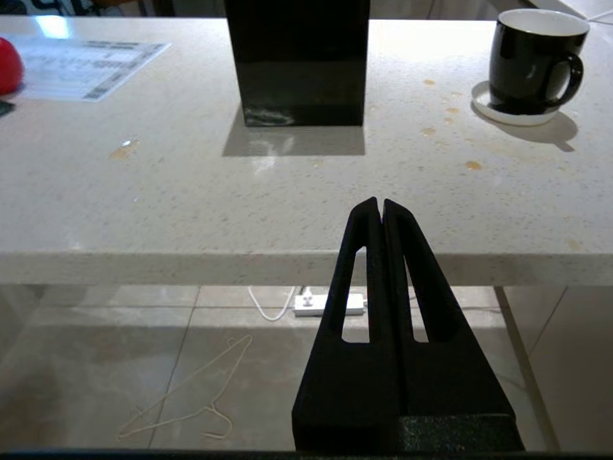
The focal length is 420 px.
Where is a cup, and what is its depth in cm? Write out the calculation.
Pixel: (536, 64)
Opposite edges: (491, 57), (583, 69)
Size in the image = √((583 - 491)² + (69 - 57)²) = 93 px
Actual size ≈ 9.3 cm
Distance from the camera = focal length · actual size / size in the image = 420 · 9.3 / 93 = 42.0 cm
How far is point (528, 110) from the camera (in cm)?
46.9
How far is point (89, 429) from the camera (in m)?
1.081
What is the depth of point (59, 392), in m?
1.153
